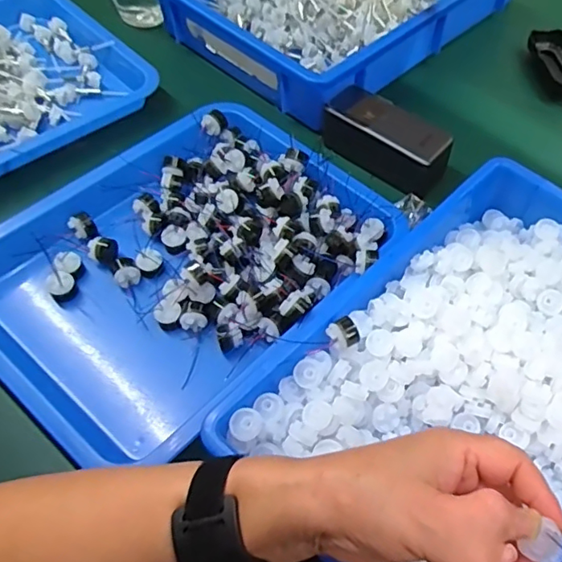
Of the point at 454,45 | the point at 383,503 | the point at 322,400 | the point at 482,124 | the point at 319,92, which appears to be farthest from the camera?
the point at 454,45

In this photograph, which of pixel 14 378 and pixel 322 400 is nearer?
pixel 322 400

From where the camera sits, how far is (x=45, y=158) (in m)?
0.601

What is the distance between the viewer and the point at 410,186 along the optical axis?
540 millimetres

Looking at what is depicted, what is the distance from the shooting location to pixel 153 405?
43.1cm

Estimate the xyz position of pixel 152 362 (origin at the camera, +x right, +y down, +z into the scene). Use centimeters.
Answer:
(-10.1, 6.7, 45.3)

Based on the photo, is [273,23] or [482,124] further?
[273,23]

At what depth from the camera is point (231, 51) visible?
24.95 inches

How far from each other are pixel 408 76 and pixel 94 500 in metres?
0.571

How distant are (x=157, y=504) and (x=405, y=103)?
524mm

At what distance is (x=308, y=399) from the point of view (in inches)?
14.96

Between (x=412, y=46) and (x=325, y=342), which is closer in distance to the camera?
(x=325, y=342)

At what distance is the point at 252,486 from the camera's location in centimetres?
26.9

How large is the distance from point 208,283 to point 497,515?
1.009ft

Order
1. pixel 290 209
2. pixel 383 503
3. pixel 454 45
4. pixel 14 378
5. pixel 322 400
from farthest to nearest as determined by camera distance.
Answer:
1. pixel 454 45
2. pixel 290 209
3. pixel 14 378
4. pixel 322 400
5. pixel 383 503

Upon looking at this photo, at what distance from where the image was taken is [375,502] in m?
0.239

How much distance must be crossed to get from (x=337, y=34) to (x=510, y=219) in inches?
13.14

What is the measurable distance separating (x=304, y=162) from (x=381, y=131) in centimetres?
8.7

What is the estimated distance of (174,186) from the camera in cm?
54.1

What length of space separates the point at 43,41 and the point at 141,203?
31.2 cm

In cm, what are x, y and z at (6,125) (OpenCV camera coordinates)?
(-28.1, -16.1, 62.4)

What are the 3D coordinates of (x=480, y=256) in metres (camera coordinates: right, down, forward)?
(0.167, -0.021, 0.437)

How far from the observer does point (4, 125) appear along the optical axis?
2.047 feet
